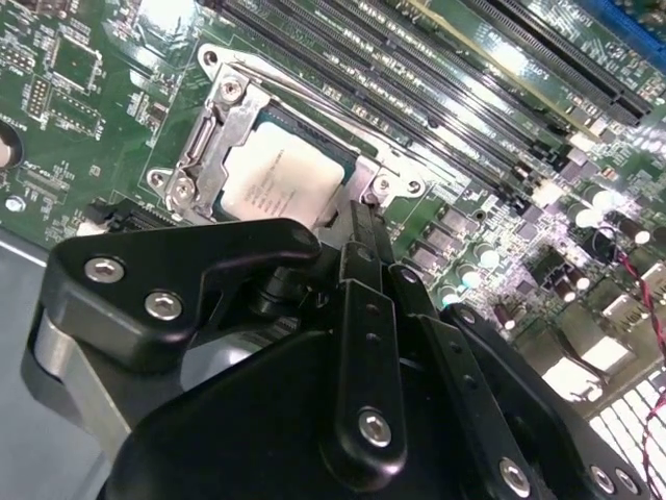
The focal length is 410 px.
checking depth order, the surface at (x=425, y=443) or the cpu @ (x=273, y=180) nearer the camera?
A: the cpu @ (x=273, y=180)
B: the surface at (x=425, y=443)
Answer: B
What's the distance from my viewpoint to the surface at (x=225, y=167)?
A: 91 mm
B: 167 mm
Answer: B
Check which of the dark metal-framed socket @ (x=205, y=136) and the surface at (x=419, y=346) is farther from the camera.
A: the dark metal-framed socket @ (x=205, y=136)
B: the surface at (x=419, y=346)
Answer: A
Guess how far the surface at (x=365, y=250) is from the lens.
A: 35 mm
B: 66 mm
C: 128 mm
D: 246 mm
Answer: C
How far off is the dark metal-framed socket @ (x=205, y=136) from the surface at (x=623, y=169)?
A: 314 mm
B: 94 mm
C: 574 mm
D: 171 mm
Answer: D
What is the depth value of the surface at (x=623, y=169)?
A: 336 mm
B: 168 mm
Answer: B
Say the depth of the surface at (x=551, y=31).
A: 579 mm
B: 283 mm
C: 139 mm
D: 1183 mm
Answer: C
